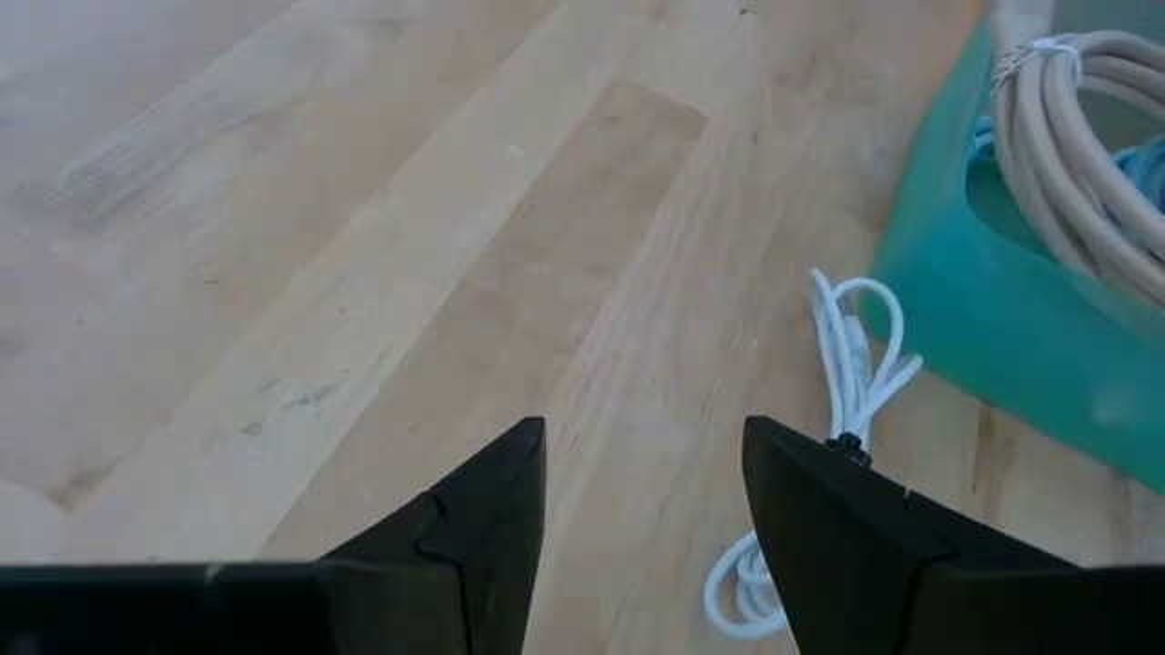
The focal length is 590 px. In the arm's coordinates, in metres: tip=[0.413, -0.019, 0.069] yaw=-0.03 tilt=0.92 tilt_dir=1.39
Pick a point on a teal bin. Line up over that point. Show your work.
Teal bin: at (1045, 342)
Where the gripper would land: (572, 531)
Offset right in the image ≈ 0.145 m
Offset up in the image ≈ 0.054 m
Image right, in the arm's axes = (cos(yaw), sin(yaw)) = (cos(-0.03), sin(-0.03)) = (1.000, -0.030)
Image up, in the arm's axes = (-sin(yaw), cos(yaw)) = (0.030, 1.000)
Move = offset right × image right + offset up × image up = 0.145 × (1.000, -0.030) + 0.054 × (0.030, 1.000) = (0.147, 0.050) m
Goal = tip + move = (0.413, -0.019) + (0.147, 0.050) = (0.560, 0.031) m
Distance to move = √(0.147² + 0.050²) = 0.155 m
Lined up already (within 0.02 m)? 0.155 ≥ 0.02, so no
